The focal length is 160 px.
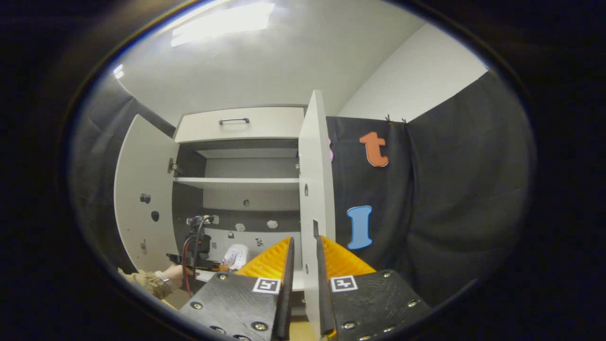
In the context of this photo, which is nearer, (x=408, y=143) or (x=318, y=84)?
(x=408, y=143)

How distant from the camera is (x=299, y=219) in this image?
71.3 centimetres

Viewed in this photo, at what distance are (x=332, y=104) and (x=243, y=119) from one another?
7.787ft

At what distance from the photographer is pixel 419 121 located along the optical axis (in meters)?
0.907

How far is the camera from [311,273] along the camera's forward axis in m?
0.263

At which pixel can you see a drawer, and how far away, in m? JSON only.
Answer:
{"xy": [241, 124], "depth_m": 0.496}

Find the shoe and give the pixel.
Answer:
(236, 256)

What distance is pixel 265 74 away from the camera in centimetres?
161.9

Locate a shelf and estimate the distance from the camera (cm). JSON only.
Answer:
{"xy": [237, 183], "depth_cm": 46.8}

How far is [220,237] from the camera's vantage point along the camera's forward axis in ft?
2.061

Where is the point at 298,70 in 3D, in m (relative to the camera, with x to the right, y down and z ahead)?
(-0.079, -1.577, 1.621)

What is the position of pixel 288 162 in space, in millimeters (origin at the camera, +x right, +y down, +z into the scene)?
(-84, -69, 778)

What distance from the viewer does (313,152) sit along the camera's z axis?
27.3cm

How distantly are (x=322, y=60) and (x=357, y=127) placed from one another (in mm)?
1372

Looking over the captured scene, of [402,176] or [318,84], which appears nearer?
[402,176]

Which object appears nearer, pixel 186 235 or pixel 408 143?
pixel 186 235

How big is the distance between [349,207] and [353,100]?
215.6 cm

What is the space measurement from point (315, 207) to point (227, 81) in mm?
2323

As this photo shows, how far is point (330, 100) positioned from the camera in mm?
2313

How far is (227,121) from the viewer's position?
0.492 meters
